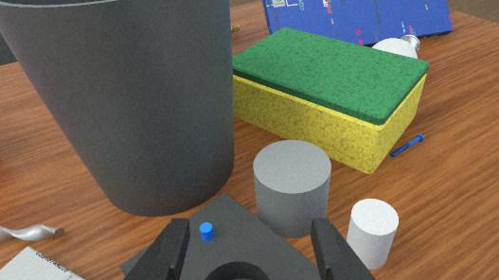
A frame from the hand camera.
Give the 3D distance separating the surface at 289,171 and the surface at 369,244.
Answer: 4 centimeters
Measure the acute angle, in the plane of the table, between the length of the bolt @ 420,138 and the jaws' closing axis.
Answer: 34°
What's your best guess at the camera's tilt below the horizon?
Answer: 39°
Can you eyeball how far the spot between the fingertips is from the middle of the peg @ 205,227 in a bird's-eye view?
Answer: 3 centimeters
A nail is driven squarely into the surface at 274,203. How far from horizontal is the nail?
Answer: 0°
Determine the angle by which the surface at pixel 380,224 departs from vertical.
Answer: 90°
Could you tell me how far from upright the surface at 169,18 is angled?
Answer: 2°
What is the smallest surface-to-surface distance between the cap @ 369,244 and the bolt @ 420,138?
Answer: 6 centimeters
